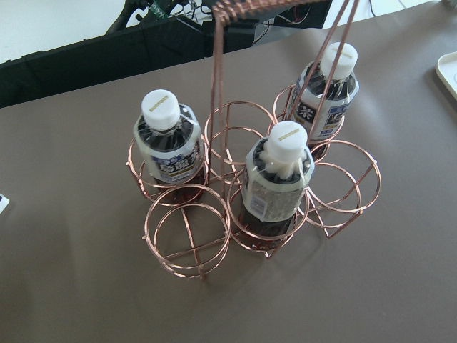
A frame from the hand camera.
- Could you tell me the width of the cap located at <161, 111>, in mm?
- 31 millimeters
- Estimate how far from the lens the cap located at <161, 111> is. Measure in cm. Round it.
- 28 centimeters
